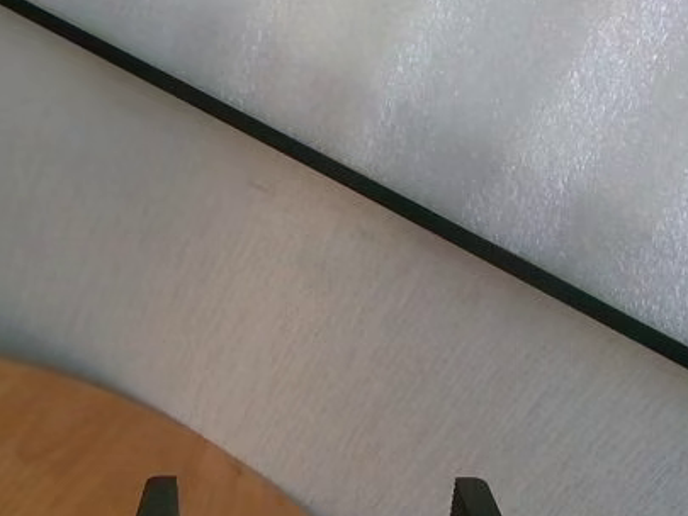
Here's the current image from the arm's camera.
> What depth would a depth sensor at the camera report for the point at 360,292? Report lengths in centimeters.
It's 47.1 cm away.
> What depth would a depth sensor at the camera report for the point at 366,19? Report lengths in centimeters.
It's 41.6 cm away.
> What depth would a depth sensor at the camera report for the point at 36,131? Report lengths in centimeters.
It's 52.0 cm away.
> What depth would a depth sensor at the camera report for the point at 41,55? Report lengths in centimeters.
It's 50.6 cm away.
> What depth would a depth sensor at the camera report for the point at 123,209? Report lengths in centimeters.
It's 51.1 cm away.
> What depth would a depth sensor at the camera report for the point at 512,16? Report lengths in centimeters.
It's 39.4 cm away.
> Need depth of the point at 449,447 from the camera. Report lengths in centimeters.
47.4 cm, roughly.
